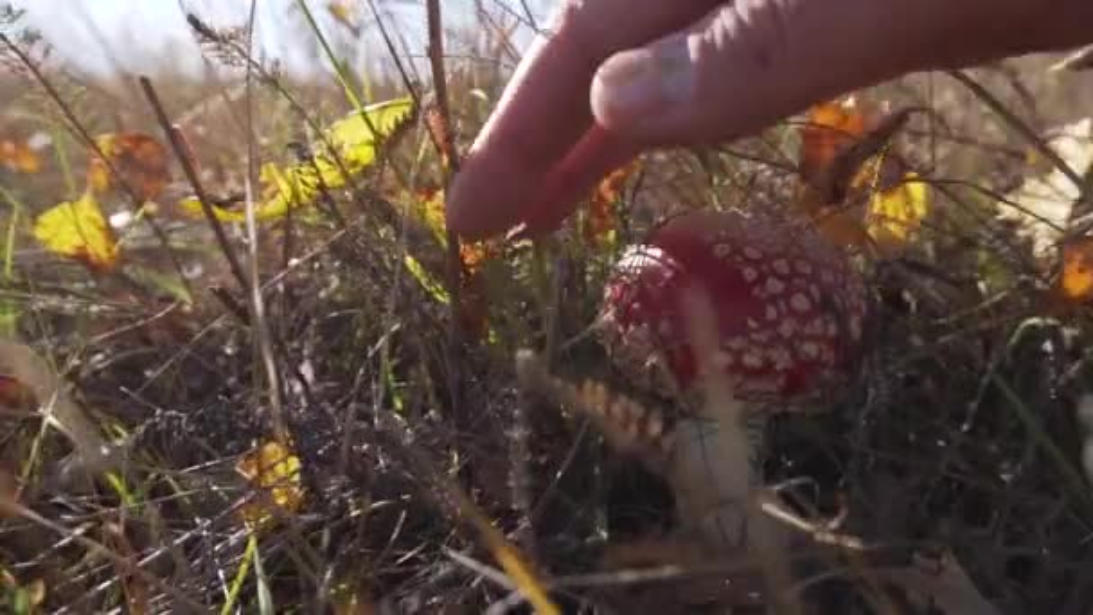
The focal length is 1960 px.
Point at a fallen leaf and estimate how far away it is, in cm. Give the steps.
Location: (322, 162)
Opposite edges: (191, 214), (412, 110)
Span in pixels = √((412 - 191)² + (214 - 110)²) = 244 px
Actual span ≈ 7.3 cm
Depth = focal length · actual span / span in pixels = 1960 · 7.3 / 244 = 58.6 cm
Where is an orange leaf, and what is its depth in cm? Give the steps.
Location: (272, 481)
Opposite edges: (263, 525), (275, 441)
Span in pixels = √((275 - 263)² + (525 - 441)²) = 85 px
Actual span ≈ 2.4 cm
Depth = focal length · actual span / span in pixels = 1960 · 2.4 / 85 = 55.3 cm
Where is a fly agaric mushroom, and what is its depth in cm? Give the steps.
Location: (750, 347)
Opposite edges: (700, 534), (754, 214)
Span in pixels = √((754 - 700)² + (534 - 214)²) = 325 px
Actual span ≈ 9.0 cm
Depth = focal length · actual span / span in pixels = 1960 · 9.0 / 325 = 54.3 cm
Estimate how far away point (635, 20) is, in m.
0.53
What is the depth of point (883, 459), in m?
0.60
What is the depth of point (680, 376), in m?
0.55
